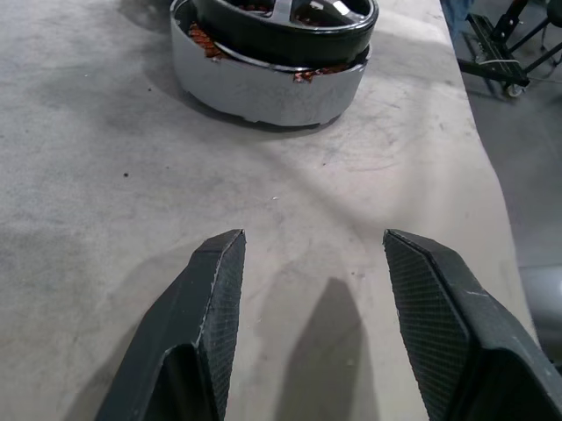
**Pixel (162,215) and pixel (345,112): distance (centimeters)?**
It comes to 10.6 cm.

**Is the distance from the camera to pixel (162,215) greater than the distance to pixel (345,112)? Return a boolean.**
false

**Distance of pixel (412,184) relative to pixel (310,174) (centimeters)?**
I'd say 4.4 cm.

**need distance pixel (171,228) to pixel (332,233)
Report lengths in centimeters.**
It's about 5.4 cm.

**How far does the camera sit from pixel (171,228) (centimeters)?**
About 11.1 cm from the camera.

**Could you estimate how far pixel (310,174) is from the camera (centimeters)?**
14.0 cm.

**Could you estimate how far pixel (315,237) is from the camera (centimeters)?**
Looks like 11.9 cm.

